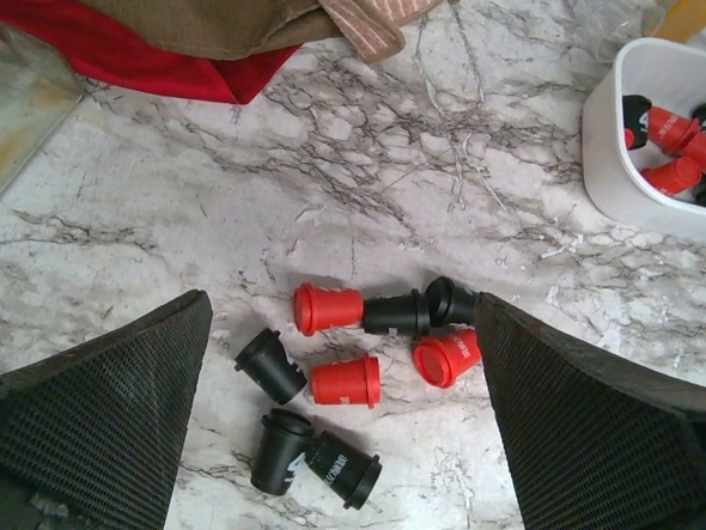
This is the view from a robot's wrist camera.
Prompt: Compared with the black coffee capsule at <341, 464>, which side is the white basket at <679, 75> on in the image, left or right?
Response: right

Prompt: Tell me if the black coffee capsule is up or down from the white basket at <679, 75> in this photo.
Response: down

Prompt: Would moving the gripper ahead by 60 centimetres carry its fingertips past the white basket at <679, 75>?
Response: yes

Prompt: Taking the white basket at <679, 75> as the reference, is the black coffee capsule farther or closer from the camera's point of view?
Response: closer

